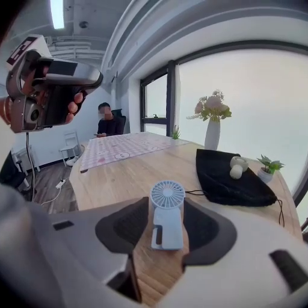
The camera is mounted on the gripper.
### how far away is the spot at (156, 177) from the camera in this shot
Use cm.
About 29.1 centimetres from the camera.

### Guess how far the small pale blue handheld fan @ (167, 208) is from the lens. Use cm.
Its depth is about 14.3 centimetres.

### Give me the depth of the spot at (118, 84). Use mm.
Roughly 2018 millimetres from the viewpoint.

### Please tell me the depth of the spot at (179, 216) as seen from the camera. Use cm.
Close to 12.8 centimetres.

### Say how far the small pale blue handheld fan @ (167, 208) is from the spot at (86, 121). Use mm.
It comes to 2884 millimetres.

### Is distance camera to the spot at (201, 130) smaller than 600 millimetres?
No

